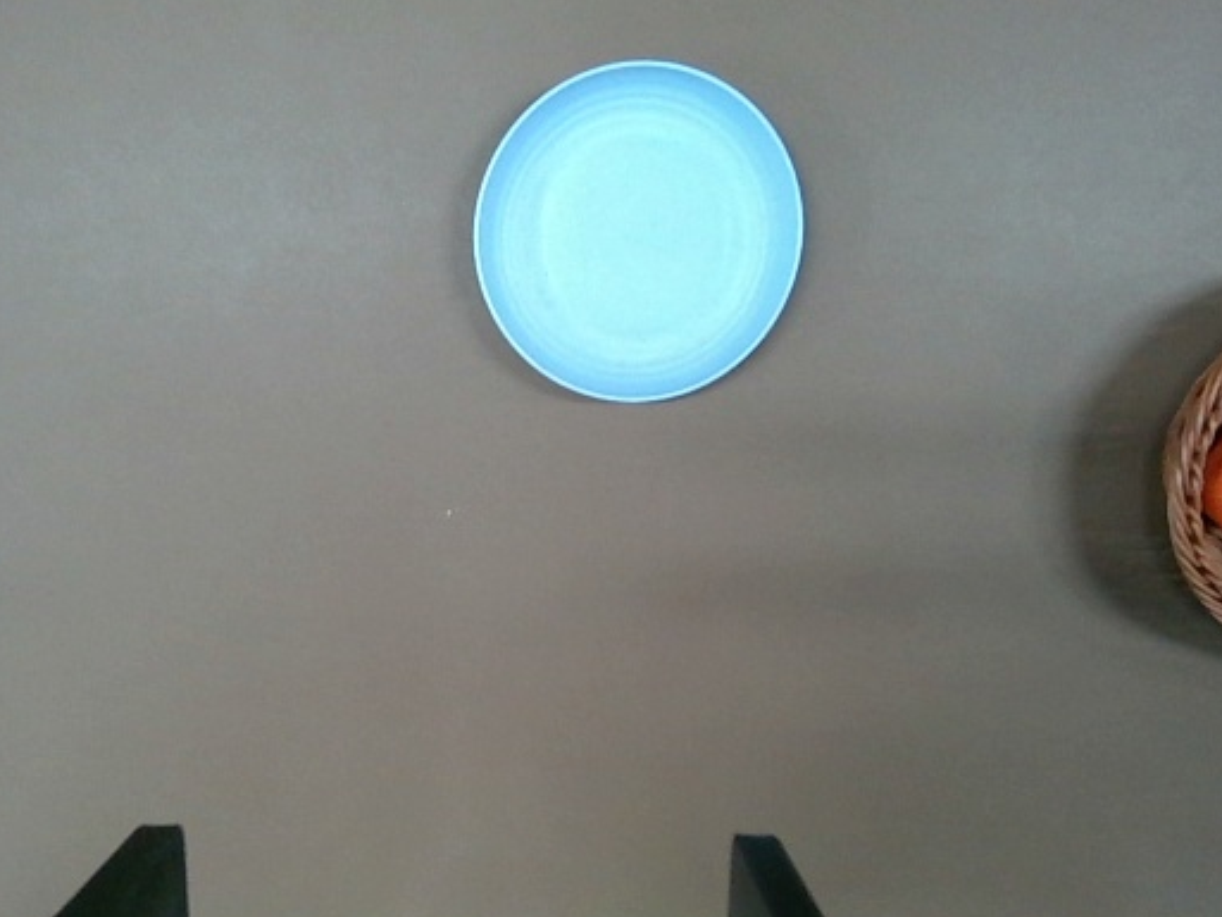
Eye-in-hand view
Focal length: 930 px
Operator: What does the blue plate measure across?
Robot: 0.198 meters
